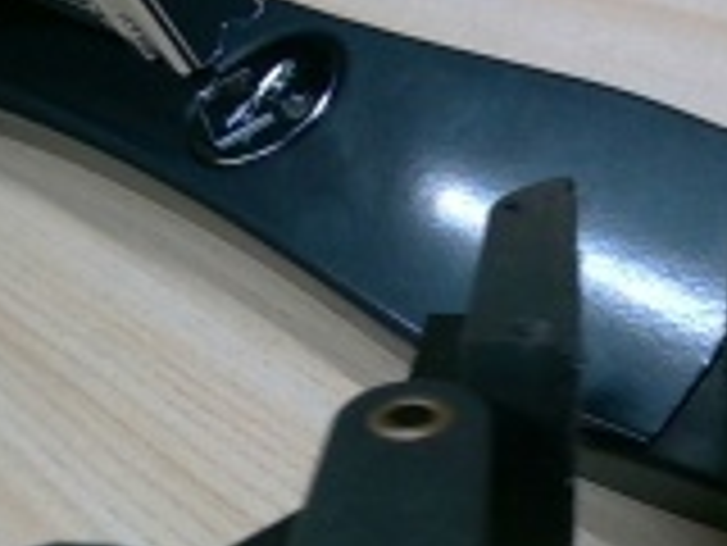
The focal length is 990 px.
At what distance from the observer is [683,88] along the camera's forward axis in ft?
0.492

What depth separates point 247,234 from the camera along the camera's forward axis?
149 mm

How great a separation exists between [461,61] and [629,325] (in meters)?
0.054

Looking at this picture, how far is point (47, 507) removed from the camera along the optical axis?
0.153 m

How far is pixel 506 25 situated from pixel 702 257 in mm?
73

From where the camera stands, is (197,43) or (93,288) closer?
(197,43)

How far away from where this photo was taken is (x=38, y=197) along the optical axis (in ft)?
0.629

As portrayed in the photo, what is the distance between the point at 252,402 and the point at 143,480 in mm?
18

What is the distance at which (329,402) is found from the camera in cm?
14.4

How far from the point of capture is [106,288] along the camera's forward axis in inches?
6.80

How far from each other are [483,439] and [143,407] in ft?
0.324

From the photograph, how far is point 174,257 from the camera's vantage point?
0.171 m

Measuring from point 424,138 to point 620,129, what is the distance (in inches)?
1.14

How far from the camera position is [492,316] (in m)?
0.074

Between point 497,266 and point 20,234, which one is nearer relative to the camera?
point 497,266

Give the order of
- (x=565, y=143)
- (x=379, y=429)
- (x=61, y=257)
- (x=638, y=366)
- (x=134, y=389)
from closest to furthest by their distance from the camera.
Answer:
(x=379, y=429) → (x=638, y=366) → (x=565, y=143) → (x=134, y=389) → (x=61, y=257)

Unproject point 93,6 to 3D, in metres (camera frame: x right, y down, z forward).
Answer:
(-0.038, -0.039, 0.153)

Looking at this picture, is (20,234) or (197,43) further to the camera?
(20,234)

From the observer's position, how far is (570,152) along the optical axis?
0.432ft

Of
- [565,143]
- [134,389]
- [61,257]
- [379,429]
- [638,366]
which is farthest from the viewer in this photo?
[61,257]

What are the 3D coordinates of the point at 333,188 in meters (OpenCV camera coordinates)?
(-0.004, -0.012, 0.146)

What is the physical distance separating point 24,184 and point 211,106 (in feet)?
0.165

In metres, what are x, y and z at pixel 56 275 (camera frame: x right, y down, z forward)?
(-0.049, 0.000, 0.179)
